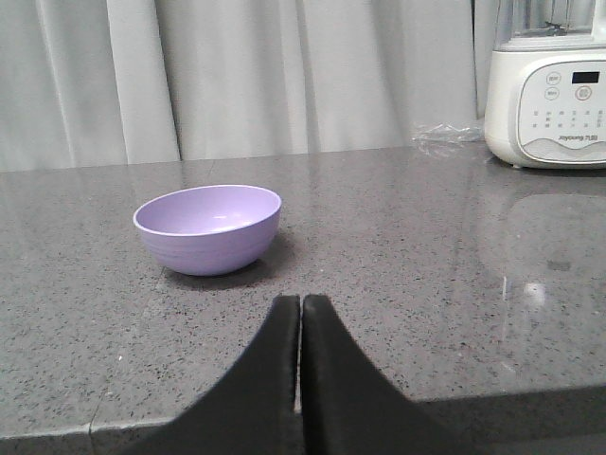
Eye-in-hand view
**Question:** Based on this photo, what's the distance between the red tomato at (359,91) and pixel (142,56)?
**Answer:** This image doesn't seem to have a red tomato in it.

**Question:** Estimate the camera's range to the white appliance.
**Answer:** Approximately 61.0 centimetres.

